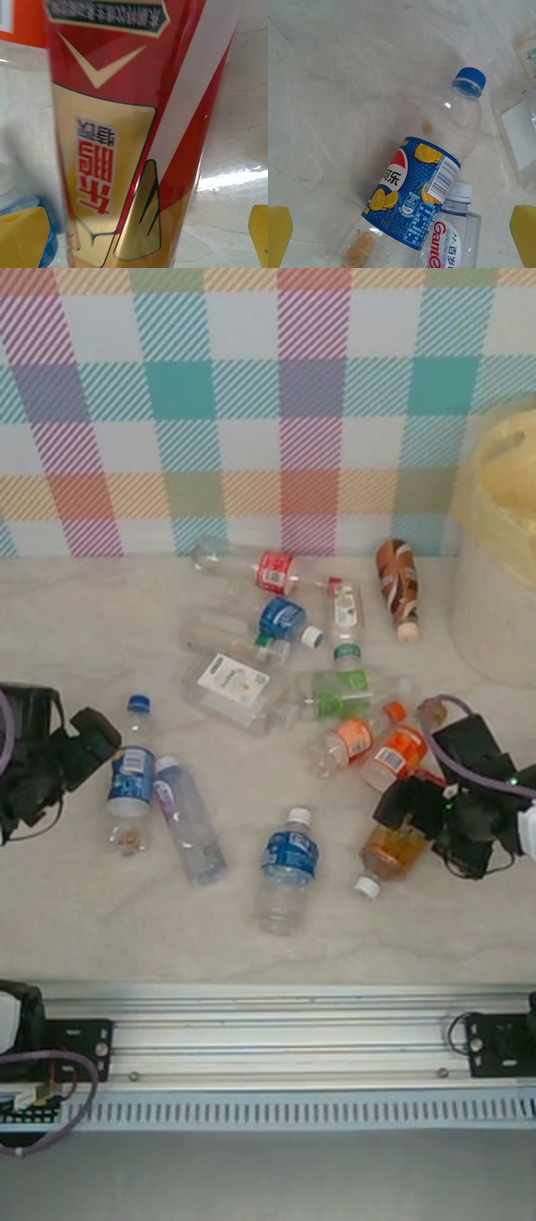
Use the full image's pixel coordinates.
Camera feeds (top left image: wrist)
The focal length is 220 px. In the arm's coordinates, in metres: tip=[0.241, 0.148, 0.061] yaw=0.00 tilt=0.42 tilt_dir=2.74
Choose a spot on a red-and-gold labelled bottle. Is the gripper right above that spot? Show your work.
Red-and-gold labelled bottle: pixel (130, 139)
Where the gripper would land: (147, 217)
Offset right in the image ≈ 0.001 m
Offset up in the image ≈ 0.039 m
Image right, in the arm's axes = (cos(yaw), sin(yaw)) = (cos(0.00), sin(0.00)) = (1.000, 0.000)
Image up, in the arm's axes = (-sin(yaw), cos(yaw)) = (0.000, 1.000)
Move = offset right × image right + offset up × image up = 0.001 × (1.000, 0.000) + 0.039 × (0.000, 1.000) = (0.001, 0.039) m
Target = tip + move = (0.241, 0.148) + (0.001, 0.039) = (0.242, 0.187) m
Distance to move = √(0.001² + 0.039²) = 0.039 m
Lined up (within 0.02 m)? 0.039 ≥ 0.02, so no
